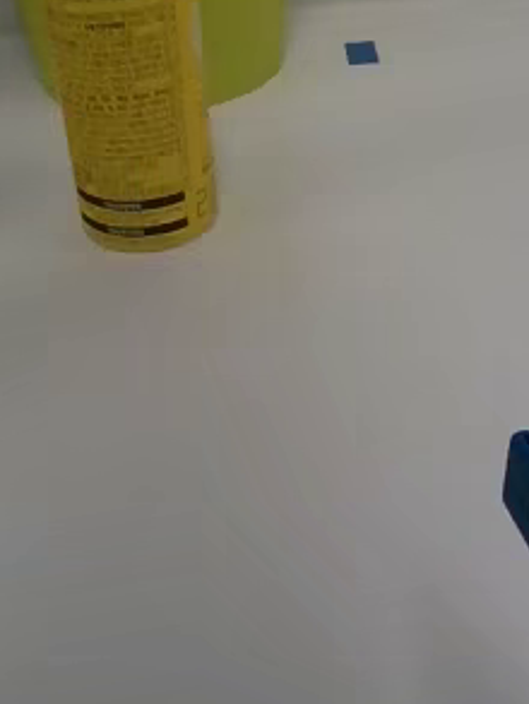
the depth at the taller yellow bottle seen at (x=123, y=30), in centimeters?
Maybe 34.5 centimeters.

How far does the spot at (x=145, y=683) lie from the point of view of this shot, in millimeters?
The spot at (x=145, y=683) sits about 256 millimeters away.

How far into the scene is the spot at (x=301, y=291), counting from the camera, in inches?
It's 15.1 inches away.

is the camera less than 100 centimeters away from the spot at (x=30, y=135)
yes

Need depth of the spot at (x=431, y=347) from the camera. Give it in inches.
Depth: 14.0 inches.

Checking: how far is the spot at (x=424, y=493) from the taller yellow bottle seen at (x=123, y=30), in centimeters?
About 19.8 centimeters.

